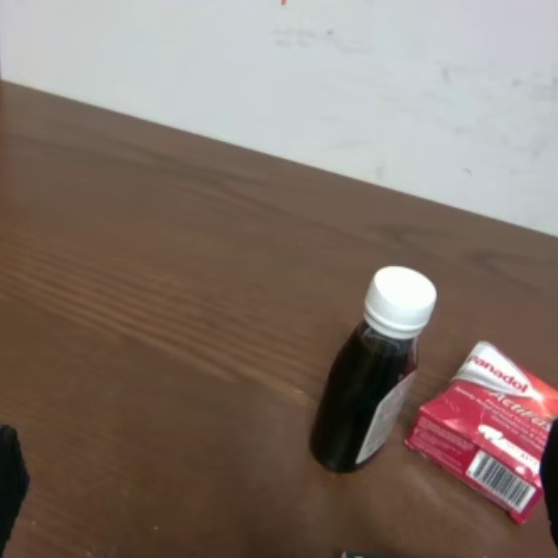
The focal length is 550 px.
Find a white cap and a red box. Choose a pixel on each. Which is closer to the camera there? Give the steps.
White cap: pixel (398, 304), depth: about 23.9 cm
Red box: pixel (481, 429), depth: about 28.6 cm
Depths: 23.9 < 28.6
Answer: white cap
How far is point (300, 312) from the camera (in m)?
0.403
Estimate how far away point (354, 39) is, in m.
0.547
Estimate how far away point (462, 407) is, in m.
0.298
